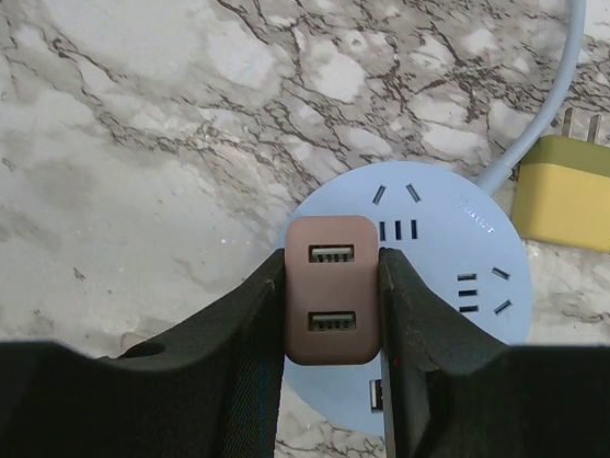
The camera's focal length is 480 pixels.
### Compared with the brown USB charger plug at pixel (330, 244), which side edge of the frame is the yellow plug at pixel (568, 201) farther from, right or left?
1: right
2: left
2

### Do you disagree or agree: the gripper isn't to the left of the round blue socket in the wrist camera image.
1: agree
2: disagree
2

### To open up the sideways distance to the yellow plug at pixel (568, 201), should the arm shift right or left as seen by the wrist camera?
1: left
2: right
1

### If the left and right halves of the photo were swapped, would the round blue socket end up in the left half?
1: yes
2: no
1

